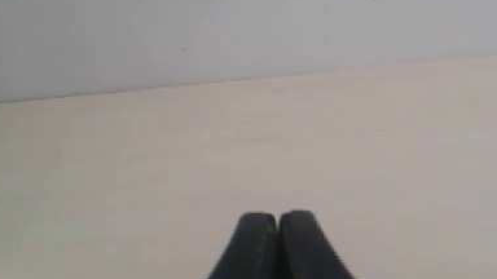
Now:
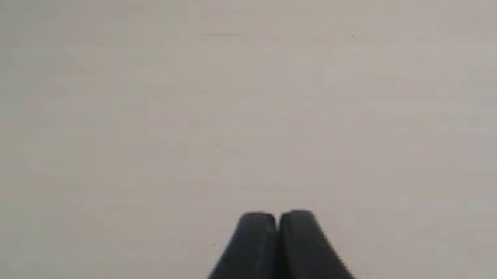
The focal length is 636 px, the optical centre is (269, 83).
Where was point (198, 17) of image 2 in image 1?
[229, 126]
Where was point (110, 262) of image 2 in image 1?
out of view
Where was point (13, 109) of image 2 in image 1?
[57, 233]
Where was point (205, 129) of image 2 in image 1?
hidden
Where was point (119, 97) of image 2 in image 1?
[157, 213]
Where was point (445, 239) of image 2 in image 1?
out of view
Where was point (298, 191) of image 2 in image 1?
out of view
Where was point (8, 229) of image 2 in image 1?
out of view
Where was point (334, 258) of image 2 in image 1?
on the gripper
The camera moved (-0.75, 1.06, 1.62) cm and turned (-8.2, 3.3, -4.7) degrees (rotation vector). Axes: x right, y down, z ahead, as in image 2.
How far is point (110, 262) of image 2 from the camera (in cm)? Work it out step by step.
Same point in image 1: out of view, so can't triangulate
Depth by eye ≈ 35.5 cm
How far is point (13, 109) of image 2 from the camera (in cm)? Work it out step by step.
Same point in image 1: (57, 233)
Lens distortion: small
With the camera's turn undone = (57, 233) rotated by (8.2, -3.3, 4.7) degrees = (13, 122)
Parallax in y = 122 - 109 = 13 px
Pixels from centre = 122 - 83 = 39 px
Depth = (focal length · move down - pixels from centre · move ahead) / parallax = (636 · 1.06 - 39 · 1.62) / 13 = (674.16 - 63.18) / 13 = 610.98 / 13 = 47.0 cm
